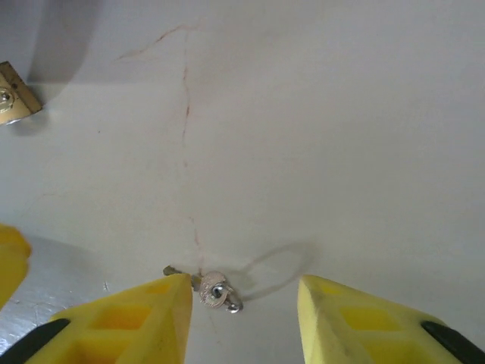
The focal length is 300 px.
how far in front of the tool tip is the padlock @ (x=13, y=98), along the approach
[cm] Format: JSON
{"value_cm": 7.8}
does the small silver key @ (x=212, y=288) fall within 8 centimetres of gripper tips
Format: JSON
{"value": true}
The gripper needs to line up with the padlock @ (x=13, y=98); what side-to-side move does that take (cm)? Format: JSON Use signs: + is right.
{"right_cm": -11.4}
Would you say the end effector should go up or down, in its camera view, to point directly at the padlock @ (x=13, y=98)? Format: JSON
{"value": "up"}
